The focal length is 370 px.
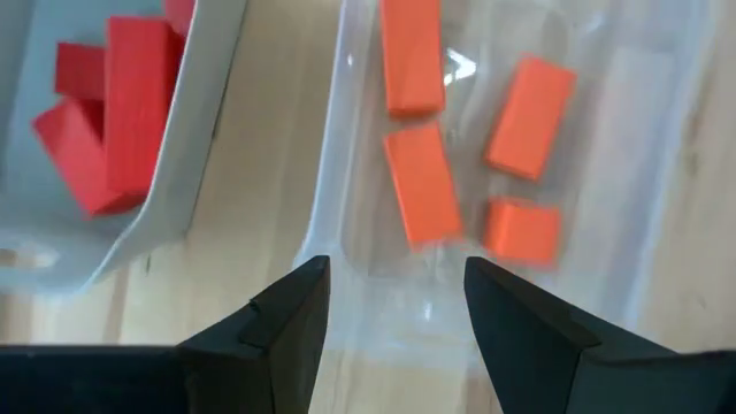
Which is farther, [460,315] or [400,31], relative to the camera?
[460,315]

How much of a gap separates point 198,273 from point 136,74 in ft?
0.38

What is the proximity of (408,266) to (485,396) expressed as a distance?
9.5 cm

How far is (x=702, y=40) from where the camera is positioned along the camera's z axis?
20.7 cm

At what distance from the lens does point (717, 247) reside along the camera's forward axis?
0.706ft

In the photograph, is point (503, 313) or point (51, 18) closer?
point (503, 313)

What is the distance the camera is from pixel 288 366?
65mm

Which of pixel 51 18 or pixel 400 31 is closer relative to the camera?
pixel 400 31

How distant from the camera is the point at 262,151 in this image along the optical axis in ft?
0.73

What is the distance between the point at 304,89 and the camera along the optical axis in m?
0.22

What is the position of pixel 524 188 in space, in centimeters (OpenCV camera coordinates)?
(9.0, -1.3, 21.7)

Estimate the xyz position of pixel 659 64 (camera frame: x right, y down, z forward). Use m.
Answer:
(0.164, -0.083, 0.209)

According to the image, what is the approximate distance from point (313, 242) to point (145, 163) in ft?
0.32

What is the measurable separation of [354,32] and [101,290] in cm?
22.3

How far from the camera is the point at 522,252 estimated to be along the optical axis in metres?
0.19

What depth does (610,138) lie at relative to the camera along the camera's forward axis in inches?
8.40

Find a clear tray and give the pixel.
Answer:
[335, 173]

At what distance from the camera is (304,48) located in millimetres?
217
